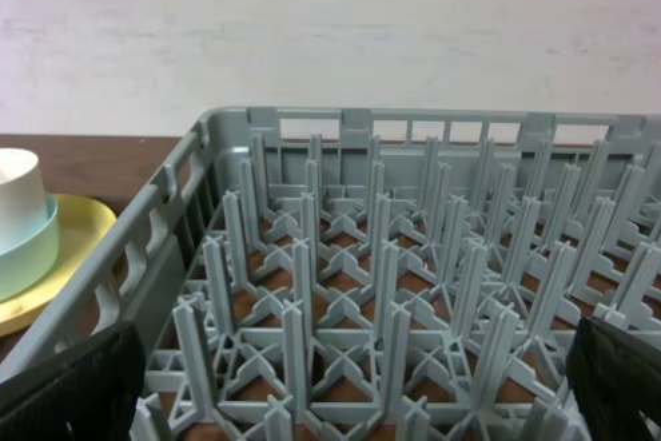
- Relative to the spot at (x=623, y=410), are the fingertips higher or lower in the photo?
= Higher
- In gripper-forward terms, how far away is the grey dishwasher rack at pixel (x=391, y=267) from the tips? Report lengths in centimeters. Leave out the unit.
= 15.4
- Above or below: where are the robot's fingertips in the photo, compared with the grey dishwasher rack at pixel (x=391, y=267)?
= Below
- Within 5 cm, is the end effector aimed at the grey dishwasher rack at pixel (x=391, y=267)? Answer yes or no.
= No
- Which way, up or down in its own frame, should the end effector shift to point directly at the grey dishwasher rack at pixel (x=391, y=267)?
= down
